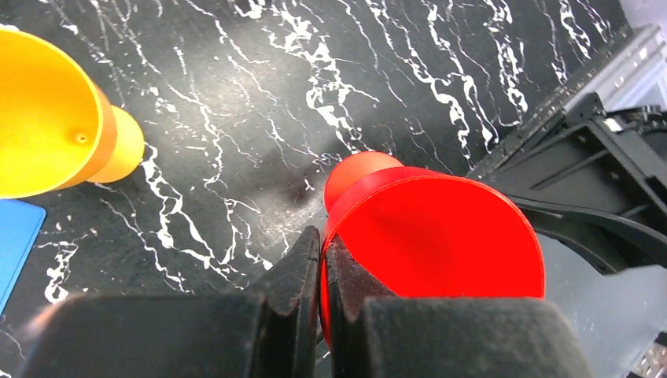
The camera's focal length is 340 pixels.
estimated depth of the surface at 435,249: 0.169 m.
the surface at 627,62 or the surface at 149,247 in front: The surface at 149,247.
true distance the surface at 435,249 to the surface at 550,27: 0.516 m.
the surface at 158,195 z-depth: 0.340 m.
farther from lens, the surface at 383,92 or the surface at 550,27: The surface at 550,27.
